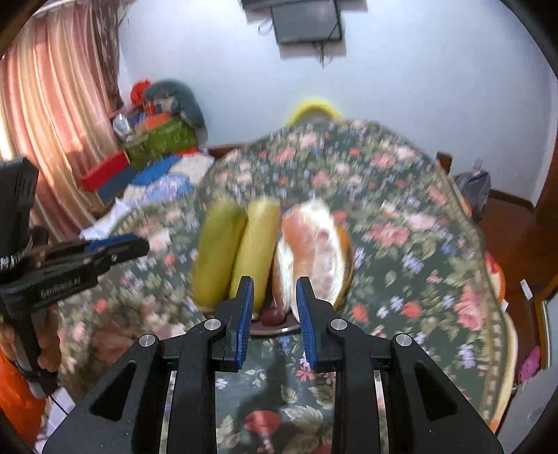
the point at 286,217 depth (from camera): 22 cm
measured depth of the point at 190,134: 155 cm
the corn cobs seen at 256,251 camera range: 20 cm
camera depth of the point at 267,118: 138 cm
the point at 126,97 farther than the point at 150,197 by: 61 cm
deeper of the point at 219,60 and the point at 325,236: the point at 219,60
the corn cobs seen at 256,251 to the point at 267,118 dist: 144 cm
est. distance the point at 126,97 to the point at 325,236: 230 cm
